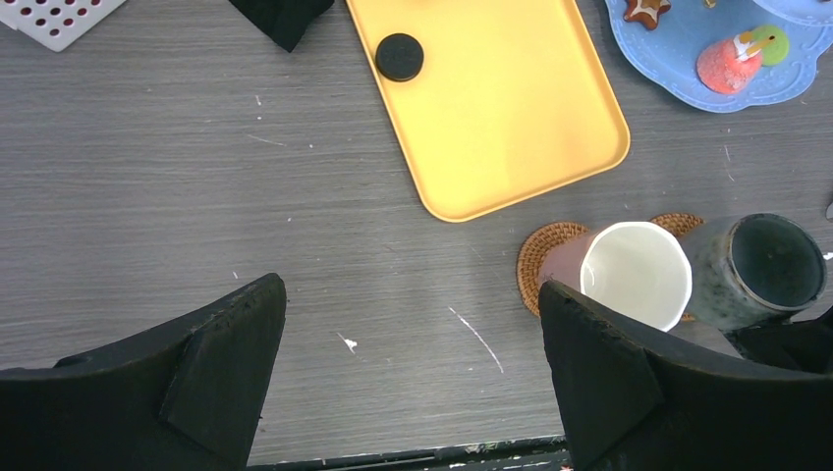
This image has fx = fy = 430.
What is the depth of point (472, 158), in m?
0.412
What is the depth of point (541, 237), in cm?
40.8
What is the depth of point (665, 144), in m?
0.435
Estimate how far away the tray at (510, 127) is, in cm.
44.0
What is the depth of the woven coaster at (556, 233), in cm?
42.0
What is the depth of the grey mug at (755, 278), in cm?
33.4
